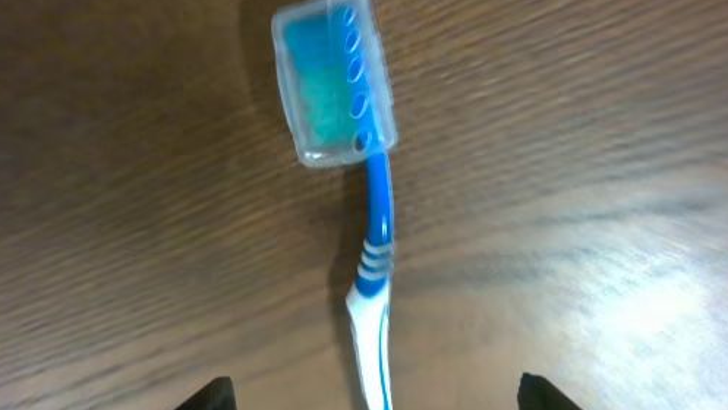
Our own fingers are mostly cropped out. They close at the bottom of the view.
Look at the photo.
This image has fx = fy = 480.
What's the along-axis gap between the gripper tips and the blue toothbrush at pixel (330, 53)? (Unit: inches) About 1.6 inches.
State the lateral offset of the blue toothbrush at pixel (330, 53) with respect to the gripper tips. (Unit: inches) Left: 0.3 inches.
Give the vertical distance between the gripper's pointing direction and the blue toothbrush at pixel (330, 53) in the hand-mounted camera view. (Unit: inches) Up: 2.5 inches.
